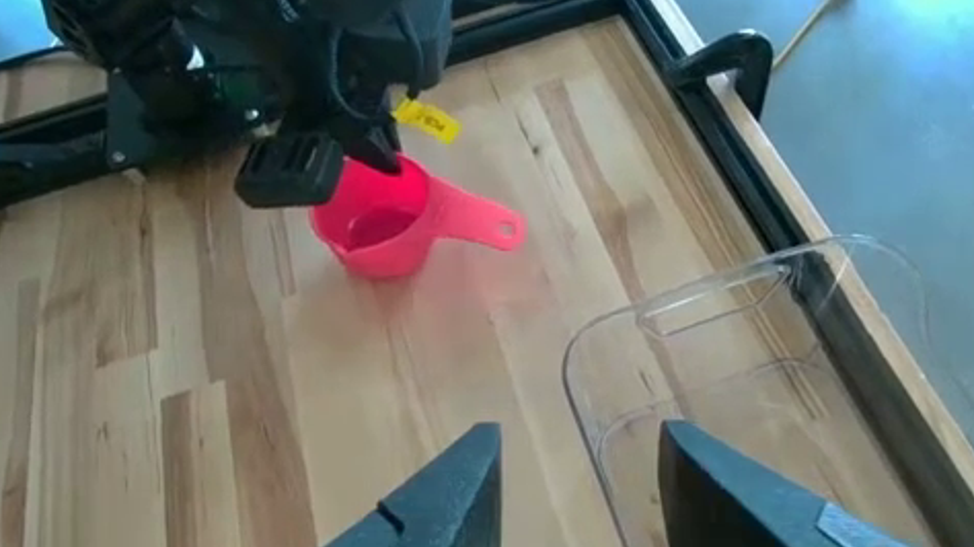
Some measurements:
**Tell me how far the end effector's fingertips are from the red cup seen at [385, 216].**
384 millimetres

